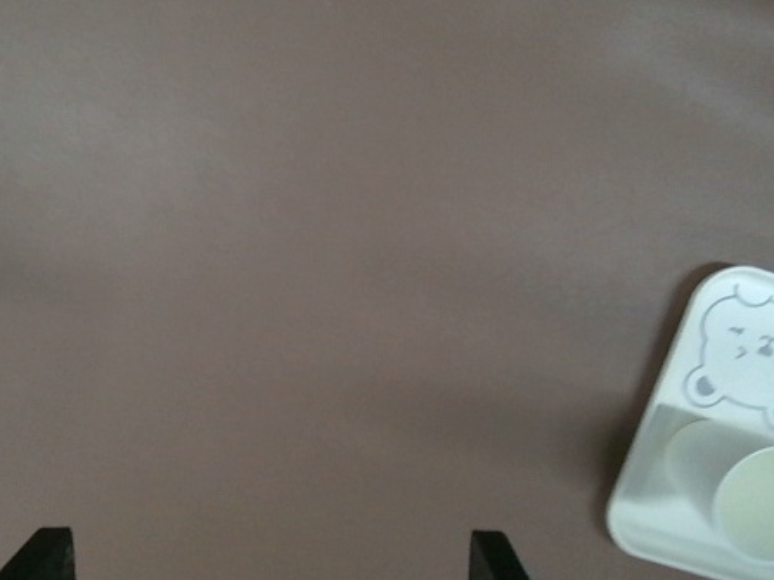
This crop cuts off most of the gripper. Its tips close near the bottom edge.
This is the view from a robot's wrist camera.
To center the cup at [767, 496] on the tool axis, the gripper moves 29.5 centimetres to the right and 7.4 centimetres down.
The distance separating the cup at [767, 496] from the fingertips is 39.3 centimetres.
